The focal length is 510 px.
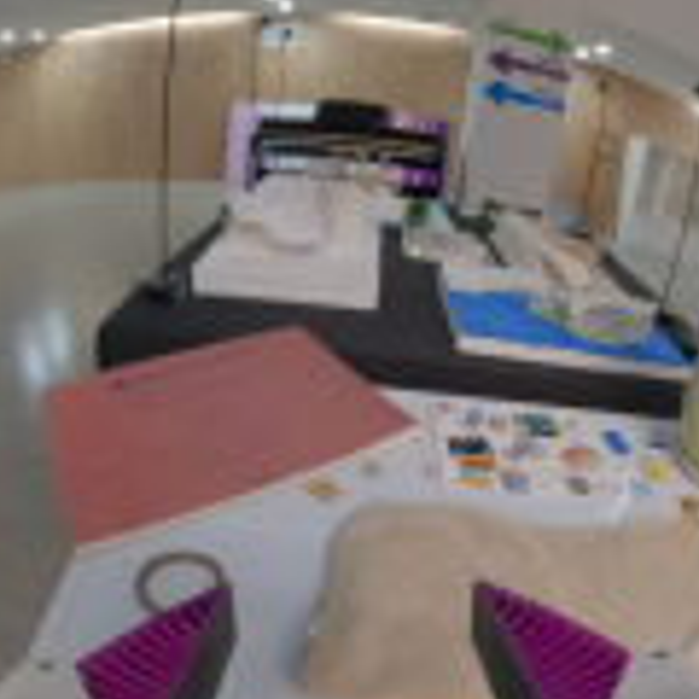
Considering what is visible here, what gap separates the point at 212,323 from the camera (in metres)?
0.802

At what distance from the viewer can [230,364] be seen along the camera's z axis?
625 mm

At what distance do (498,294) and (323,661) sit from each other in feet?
2.563

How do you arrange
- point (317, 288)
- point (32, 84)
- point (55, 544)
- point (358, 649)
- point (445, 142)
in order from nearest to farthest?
point (358, 649), point (317, 288), point (55, 544), point (445, 142), point (32, 84)

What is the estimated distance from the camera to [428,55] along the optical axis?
4.683 metres

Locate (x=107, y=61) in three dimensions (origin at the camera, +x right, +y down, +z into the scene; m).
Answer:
(-2.707, -3.339, 4.585)

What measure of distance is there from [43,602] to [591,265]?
169.4 centimetres

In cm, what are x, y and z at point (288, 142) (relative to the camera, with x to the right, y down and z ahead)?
(-44.7, -153.0, 352.6)

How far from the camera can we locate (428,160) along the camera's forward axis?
3597 millimetres

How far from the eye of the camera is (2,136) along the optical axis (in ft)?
15.839

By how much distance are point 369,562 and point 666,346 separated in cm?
78.7

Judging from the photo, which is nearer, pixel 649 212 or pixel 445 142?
pixel 445 142

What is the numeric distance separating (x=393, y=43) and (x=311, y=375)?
5.214 metres

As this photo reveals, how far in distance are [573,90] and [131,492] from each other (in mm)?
6000

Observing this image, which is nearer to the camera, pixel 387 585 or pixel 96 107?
pixel 387 585

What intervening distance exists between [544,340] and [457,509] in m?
0.450

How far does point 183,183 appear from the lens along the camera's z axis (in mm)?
5380

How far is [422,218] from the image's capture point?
4.154ft

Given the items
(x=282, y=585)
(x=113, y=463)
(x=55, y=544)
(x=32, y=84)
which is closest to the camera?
(x=282, y=585)

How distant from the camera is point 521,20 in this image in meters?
2.772

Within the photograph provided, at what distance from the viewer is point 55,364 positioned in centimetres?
201.0

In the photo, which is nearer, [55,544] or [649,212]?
[55,544]

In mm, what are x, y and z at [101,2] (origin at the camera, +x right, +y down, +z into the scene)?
(-2291, -3324, 3454)
